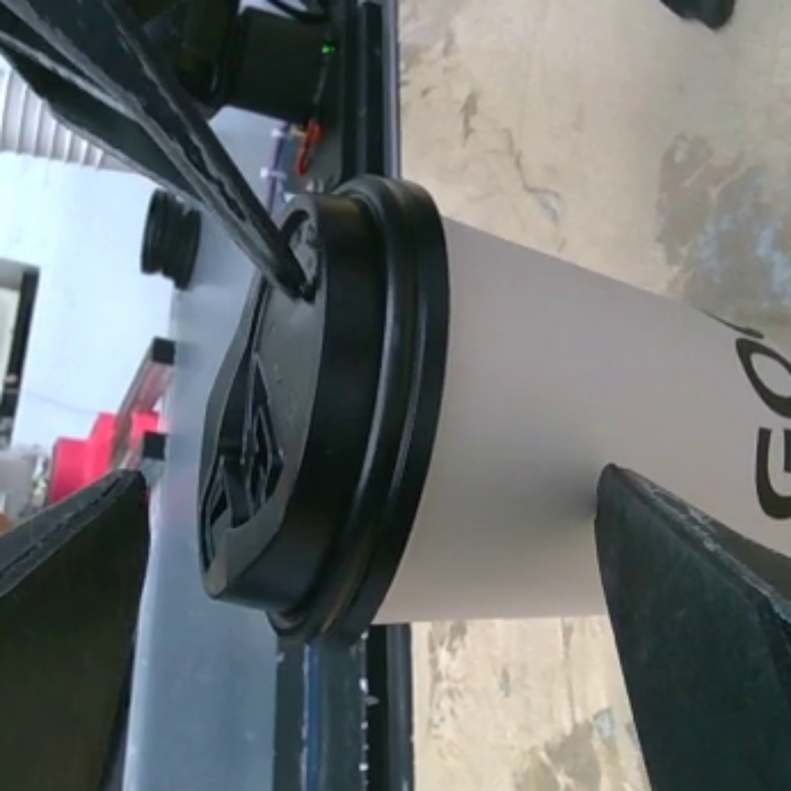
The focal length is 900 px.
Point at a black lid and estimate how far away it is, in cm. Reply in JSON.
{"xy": [325, 396], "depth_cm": 13.8}
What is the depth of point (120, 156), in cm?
17.8
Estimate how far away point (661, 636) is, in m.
0.113
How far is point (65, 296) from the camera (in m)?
2.551
